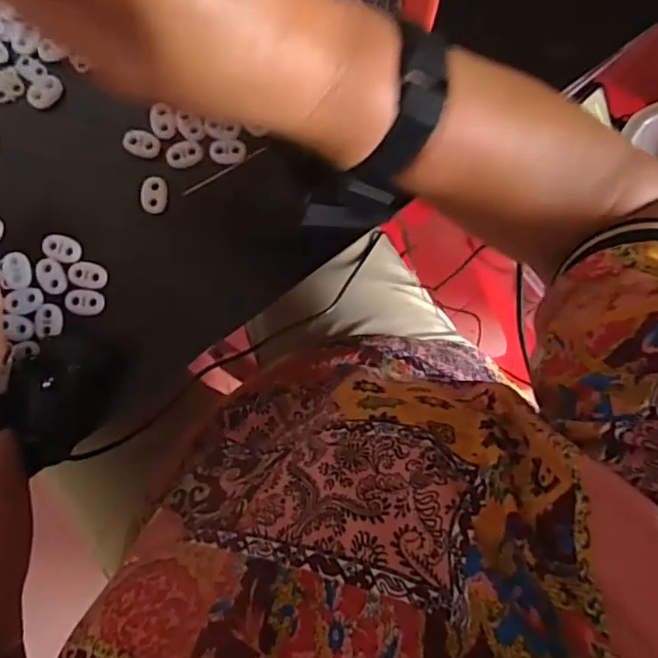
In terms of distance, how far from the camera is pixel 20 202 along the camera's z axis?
36.7 cm

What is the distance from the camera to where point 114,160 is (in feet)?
1.20

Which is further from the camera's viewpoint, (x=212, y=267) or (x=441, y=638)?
(x=212, y=267)

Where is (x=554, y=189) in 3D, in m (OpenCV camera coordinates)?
(0.104, -0.064, 0.264)

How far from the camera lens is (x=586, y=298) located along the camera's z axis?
26.6 centimetres

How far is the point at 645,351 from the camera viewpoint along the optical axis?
23.5 centimetres

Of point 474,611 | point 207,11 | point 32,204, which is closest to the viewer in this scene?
point 207,11

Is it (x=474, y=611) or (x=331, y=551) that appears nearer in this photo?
(x=474, y=611)

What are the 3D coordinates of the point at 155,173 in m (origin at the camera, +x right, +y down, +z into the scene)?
(-0.109, -0.099, 0.370)

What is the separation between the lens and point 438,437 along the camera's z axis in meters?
0.28

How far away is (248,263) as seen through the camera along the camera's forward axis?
404mm

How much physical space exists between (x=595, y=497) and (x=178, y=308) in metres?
0.28

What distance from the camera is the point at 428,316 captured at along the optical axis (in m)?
0.56

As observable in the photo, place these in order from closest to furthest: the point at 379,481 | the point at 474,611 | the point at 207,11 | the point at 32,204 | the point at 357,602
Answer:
the point at 207,11, the point at 474,611, the point at 357,602, the point at 379,481, the point at 32,204

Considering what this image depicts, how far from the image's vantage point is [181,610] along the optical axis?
0.886 feet

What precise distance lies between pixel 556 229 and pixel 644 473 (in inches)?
4.90

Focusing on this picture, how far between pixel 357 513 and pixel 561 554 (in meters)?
0.09

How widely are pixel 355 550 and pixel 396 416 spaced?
2.90 inches

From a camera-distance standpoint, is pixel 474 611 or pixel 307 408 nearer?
pixel 474 611

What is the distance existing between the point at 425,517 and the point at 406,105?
0.17m

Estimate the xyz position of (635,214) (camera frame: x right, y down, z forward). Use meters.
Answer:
(0.151, -0.056, 0.283)

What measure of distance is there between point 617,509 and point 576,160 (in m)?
0.16

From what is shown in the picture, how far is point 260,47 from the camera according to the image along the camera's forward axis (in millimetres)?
189
